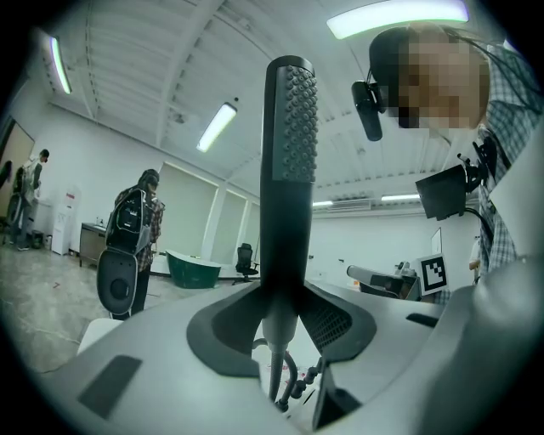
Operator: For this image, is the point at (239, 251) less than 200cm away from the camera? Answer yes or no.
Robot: no
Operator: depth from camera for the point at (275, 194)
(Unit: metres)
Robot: The depth is 0.082m.
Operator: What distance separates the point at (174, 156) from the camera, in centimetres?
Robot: 272.3cm, roughly.
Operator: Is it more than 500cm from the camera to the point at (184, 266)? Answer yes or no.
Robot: no
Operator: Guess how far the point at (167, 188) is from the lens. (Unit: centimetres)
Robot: About 270.7cm from the camera.
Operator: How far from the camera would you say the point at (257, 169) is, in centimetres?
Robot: 333.2cm, roughly.
